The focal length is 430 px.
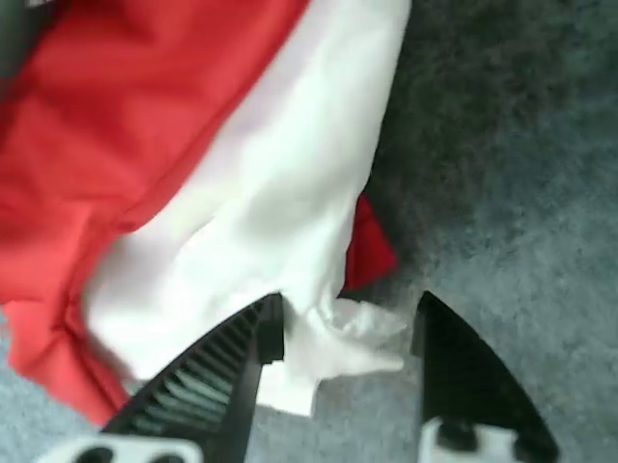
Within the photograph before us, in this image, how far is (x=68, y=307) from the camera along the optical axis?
0.117 metres

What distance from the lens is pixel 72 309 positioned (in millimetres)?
117

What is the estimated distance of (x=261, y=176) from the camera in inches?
4.35

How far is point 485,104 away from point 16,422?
0.866ft

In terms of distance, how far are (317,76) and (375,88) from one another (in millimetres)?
14

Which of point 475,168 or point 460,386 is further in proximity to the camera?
point 475,168

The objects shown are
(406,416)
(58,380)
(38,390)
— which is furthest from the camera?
(38,390)

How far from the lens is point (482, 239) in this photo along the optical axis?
0.145 m

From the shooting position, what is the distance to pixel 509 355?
152mm

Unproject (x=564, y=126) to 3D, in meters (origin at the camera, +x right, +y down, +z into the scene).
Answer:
(0.077, -0.032, 0.131)

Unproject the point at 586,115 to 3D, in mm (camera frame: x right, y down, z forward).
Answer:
(83, -35, 129)

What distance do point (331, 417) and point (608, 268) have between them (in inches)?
4.45

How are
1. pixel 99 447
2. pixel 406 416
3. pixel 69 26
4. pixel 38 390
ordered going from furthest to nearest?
pixel 38 390, pixel 406 416, pixel 69 26, pixel 99 447

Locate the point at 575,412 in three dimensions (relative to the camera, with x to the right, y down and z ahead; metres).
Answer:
(0.093, 0.062, 0.151)

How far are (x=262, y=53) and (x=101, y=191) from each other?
50mm

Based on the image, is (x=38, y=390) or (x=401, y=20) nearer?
(x=401, y=20)

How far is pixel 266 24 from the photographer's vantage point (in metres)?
0.093

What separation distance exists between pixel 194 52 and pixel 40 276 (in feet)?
0.229

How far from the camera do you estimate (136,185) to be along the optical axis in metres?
0.106

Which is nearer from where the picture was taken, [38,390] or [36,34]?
[36,34]

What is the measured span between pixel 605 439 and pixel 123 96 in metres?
0.185

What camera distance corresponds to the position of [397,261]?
15.3 centimetres

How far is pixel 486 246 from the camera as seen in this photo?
145mm
